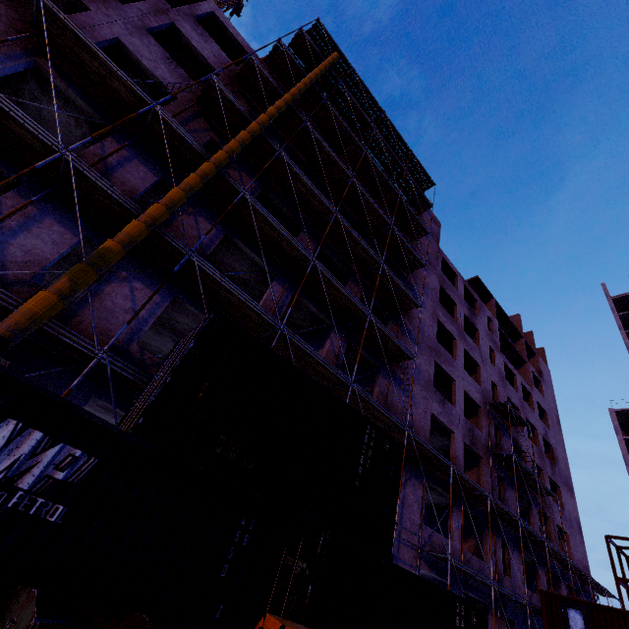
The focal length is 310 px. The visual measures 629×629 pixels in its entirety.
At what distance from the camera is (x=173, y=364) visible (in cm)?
596

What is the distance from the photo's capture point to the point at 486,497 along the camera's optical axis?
1852 cm

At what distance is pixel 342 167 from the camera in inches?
740

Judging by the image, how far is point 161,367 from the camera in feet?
24.5

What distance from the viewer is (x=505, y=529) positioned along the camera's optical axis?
2139cm

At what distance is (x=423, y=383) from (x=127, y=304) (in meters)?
17.2

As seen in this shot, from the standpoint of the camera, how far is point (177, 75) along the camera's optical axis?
1445cm

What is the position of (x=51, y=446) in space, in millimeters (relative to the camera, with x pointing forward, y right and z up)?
(3934, -3288, -1653)

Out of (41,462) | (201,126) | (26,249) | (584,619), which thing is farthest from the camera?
(584,619)

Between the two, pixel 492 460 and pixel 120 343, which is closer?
pixel 120 343

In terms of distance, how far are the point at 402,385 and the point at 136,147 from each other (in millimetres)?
16329

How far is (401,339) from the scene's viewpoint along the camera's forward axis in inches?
794

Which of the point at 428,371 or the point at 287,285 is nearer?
the point at 287,285

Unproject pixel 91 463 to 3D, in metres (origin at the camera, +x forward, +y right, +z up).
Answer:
(4.21, -2.98, -1.99)

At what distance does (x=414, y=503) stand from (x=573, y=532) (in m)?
26.2

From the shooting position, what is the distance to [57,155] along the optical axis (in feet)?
27.2

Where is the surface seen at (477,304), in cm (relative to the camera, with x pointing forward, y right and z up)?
(3219, 1665, 106)

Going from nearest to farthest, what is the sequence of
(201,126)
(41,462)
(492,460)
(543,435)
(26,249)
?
(41,462) < (26,249) < (201,126) < (492,460) < (543,435)

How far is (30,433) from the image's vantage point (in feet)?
12.5

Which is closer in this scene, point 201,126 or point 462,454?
point 201,126

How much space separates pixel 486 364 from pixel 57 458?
102 feet

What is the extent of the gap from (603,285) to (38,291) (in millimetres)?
81194

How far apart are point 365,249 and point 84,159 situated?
12.9 metres
